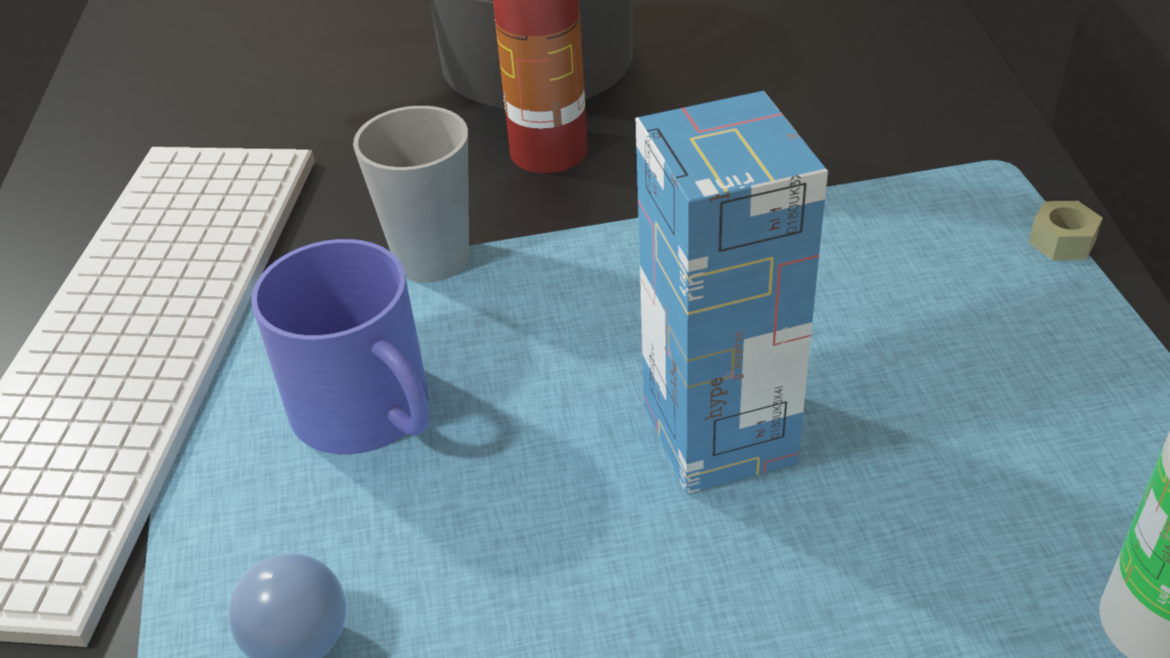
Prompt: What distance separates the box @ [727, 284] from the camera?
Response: 57.4 cm from the camera.

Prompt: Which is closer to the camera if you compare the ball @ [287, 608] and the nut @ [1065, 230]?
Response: The ball is the nearer one.

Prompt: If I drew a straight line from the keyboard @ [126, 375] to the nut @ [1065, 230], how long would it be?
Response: 61.0 cm or so.

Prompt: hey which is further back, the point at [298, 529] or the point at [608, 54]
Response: The point at [608, 54] is more distant.

